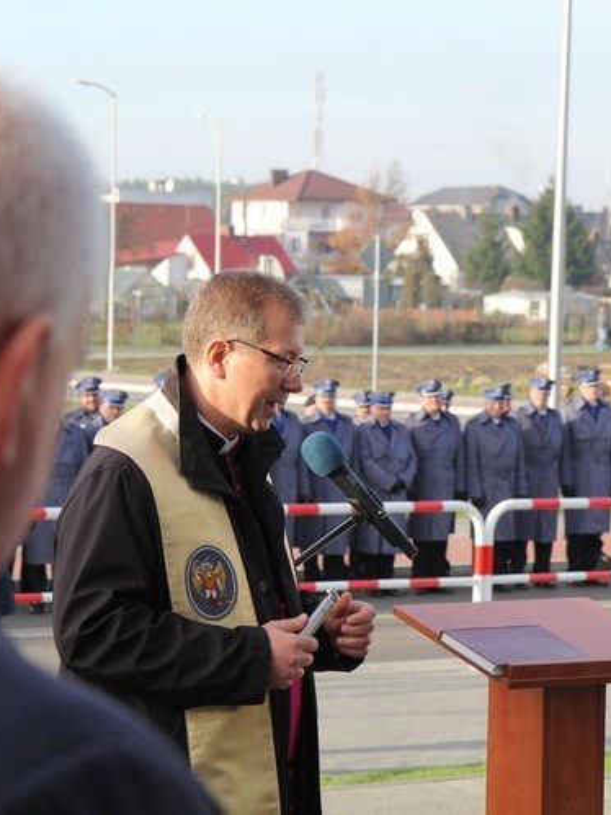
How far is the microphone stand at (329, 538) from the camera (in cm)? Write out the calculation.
Edges: (294, 565), (359, 515)
Real size ≈ 21.2 cm
Size in the image = √((359 - 294)² + (565 - 515)²) = 82 px
Focal length ≈ 1830 px
Distance = focal length × real size / size in the image = 1830 × 21.2 / 82 = 473.1 cm
